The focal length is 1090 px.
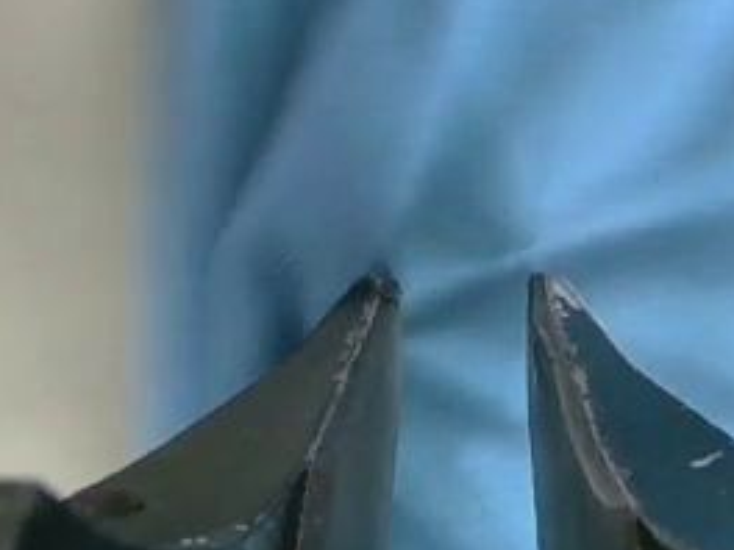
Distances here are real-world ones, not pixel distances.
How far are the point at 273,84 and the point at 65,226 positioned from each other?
32mm

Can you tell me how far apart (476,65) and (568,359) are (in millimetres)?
46

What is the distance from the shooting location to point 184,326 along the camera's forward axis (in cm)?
14.8

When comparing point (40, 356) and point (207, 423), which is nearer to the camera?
point (207, 423)

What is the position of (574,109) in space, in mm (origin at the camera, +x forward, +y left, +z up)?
(145, -28, 23)

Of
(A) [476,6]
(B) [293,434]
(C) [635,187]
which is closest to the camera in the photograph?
(B) [293,434]

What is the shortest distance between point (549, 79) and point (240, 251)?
0.046 meters

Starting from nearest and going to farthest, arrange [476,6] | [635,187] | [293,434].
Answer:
1. [293,434]
2. [476,6]
3. [635,187]

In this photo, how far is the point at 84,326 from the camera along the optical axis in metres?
0.145

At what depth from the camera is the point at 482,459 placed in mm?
166

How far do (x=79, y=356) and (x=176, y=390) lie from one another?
0.044 feet

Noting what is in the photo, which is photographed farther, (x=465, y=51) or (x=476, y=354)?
(x=476, y=354)

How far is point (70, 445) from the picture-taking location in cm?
15.1

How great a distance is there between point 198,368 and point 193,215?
21 millimetres

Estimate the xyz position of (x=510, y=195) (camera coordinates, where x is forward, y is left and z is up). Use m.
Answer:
(0.149, -0.020, 0.011)

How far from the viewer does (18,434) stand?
5.80 inches

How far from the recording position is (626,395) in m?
0.099

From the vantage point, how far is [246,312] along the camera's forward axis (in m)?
0.144

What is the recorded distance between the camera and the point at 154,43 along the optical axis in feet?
0.440

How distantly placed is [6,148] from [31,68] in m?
0.010

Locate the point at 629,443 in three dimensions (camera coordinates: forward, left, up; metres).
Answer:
(0.088, -0.021, -0.014)

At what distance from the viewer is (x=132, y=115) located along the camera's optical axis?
136 mm

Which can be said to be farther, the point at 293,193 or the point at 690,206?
the point at 690,206
